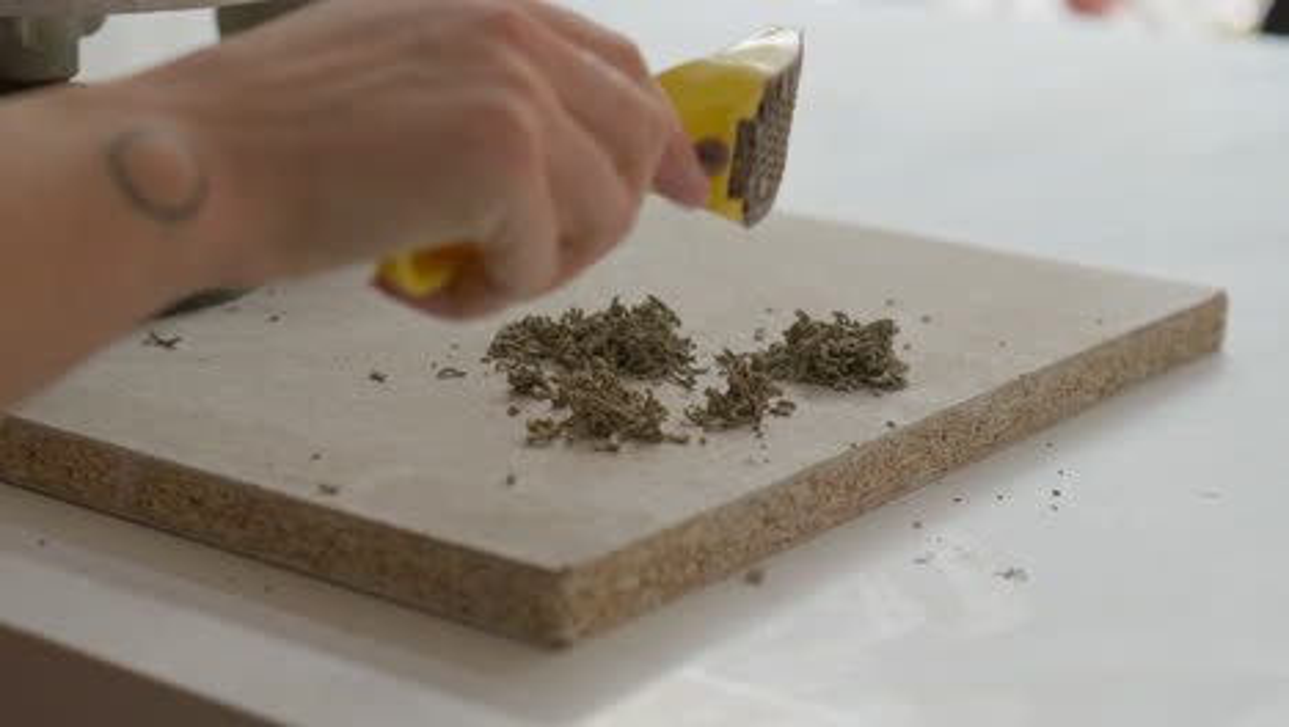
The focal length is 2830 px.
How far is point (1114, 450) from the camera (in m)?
0.811
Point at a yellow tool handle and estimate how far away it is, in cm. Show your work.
Location: (703, 122)
Edge pixels: (395, 287), (797, 56)
Size in the image = sqrt((797 - 395)**2 + (287 - 56)**2) = 464 px
Actual size ~ 11.5 cm
Distance = focal length * actual size / size in the image = 2830 * 11.5 / 464 = 70.1 cm
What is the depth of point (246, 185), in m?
0.584
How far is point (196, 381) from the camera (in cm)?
78.7
